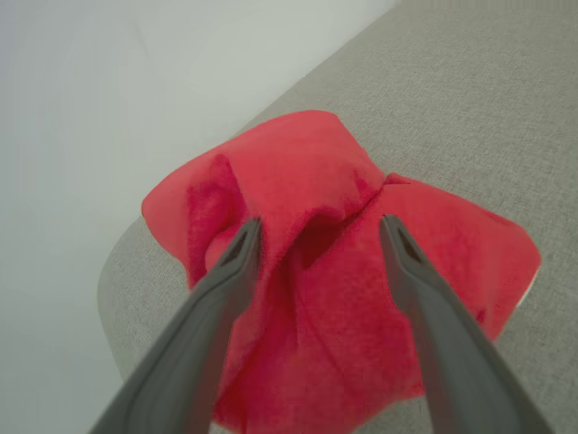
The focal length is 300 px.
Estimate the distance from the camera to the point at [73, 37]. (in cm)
27.6cm
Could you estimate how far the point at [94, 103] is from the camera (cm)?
31.5cm
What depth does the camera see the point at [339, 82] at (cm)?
18.7cm
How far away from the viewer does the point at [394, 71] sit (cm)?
18.6cm
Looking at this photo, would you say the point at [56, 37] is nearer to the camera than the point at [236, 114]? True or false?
False
